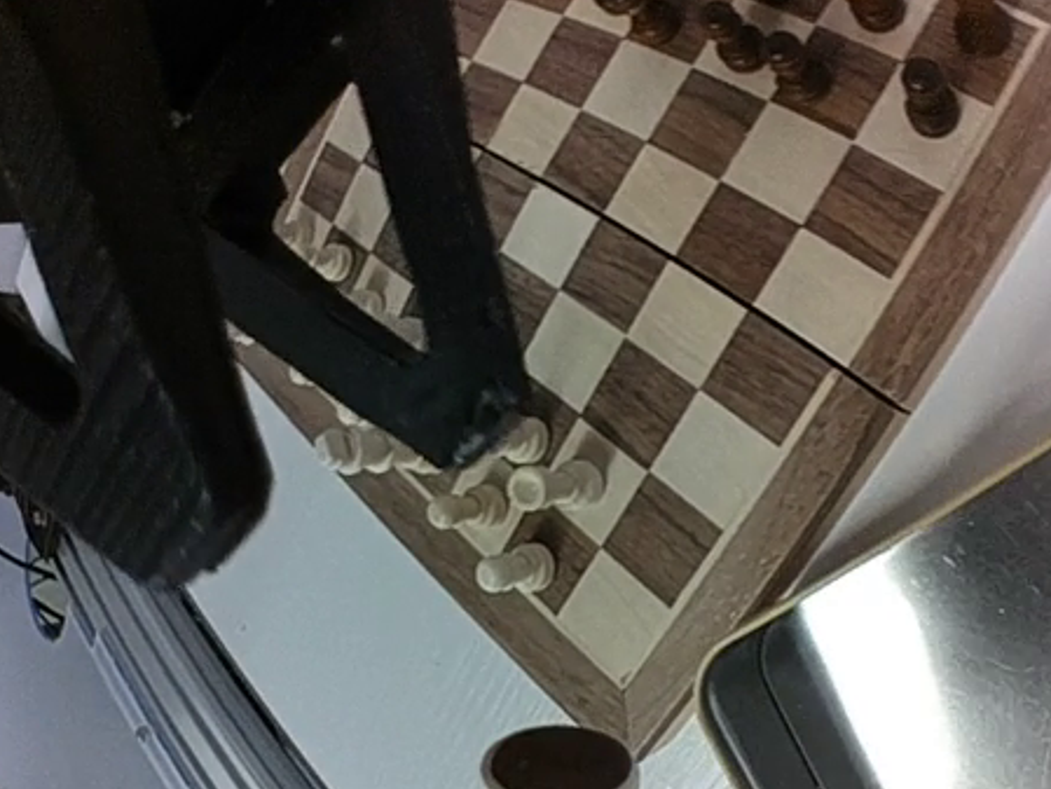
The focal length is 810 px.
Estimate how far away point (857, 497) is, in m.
0.236
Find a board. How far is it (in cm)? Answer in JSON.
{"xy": [747, 270], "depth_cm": 22.7}
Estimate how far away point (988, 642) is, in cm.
21.4
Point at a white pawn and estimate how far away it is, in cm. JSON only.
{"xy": [523, 570], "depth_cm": 26.3}
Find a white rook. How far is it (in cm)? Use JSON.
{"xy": [481, 506], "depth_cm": 27.4}
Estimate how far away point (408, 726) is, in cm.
34.3
